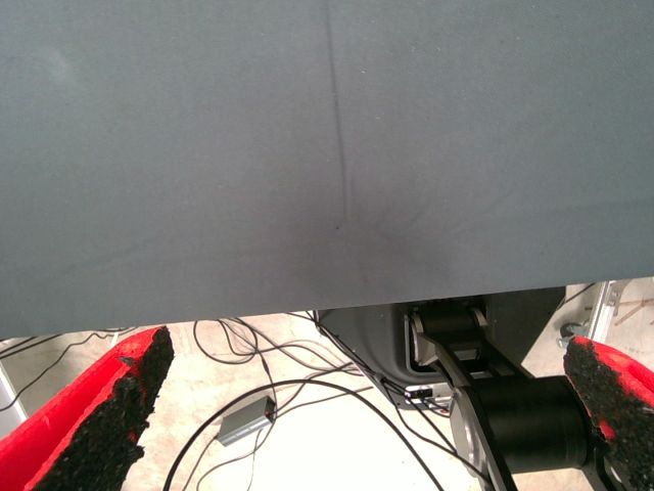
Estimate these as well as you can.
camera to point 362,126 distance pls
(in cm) Estimated at 26.6 cm.
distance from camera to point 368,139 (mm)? It's about 270 mm away.
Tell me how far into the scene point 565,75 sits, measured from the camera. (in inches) Roughly 10.1 in.
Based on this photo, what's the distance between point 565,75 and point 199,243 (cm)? I get 27.5 cm.
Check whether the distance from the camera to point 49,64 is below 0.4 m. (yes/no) Yes
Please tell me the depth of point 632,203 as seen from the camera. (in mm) Close to 289 mm.
